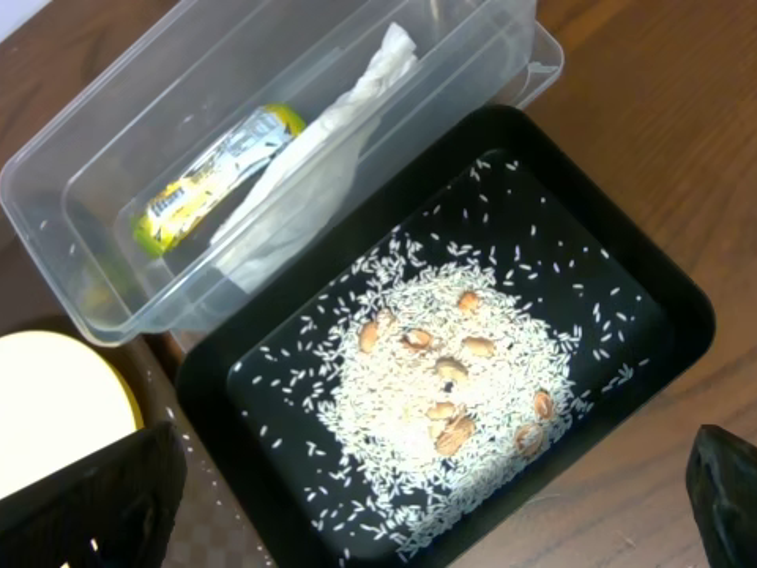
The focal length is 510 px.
Input: Is the white napkin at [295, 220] leftward or rightward of the gripper?
Output: left
Input: Camera-to-white napkin range?
Output: about 0.306 m
Input: How far is the black tray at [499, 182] from my fingertips?
Output: about 0.264 m
